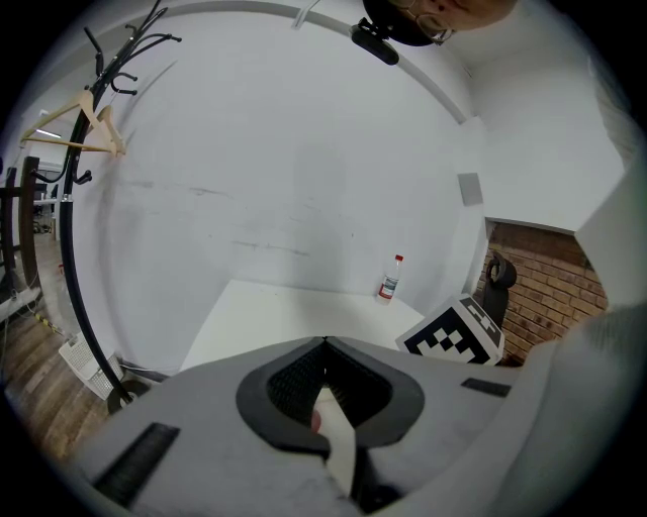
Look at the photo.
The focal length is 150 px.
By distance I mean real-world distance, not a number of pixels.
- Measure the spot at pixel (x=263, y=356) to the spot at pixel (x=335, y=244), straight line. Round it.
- 22 in.
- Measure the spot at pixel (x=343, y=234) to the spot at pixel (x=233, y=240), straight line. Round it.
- 17 in.
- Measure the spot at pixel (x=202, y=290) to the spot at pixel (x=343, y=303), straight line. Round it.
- 22 in.
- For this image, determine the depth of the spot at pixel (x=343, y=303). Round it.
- 23 in.
